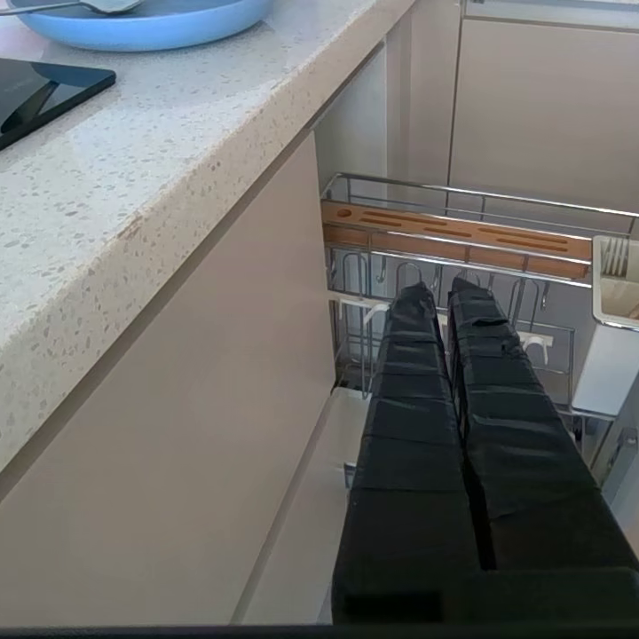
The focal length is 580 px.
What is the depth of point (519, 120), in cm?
80.0
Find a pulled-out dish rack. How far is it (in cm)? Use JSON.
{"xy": [412, 232], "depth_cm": 72.1}
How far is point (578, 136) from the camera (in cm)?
79.3
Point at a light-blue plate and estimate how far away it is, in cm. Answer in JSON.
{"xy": [195, 27], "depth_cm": 38.9}
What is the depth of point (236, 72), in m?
0.366
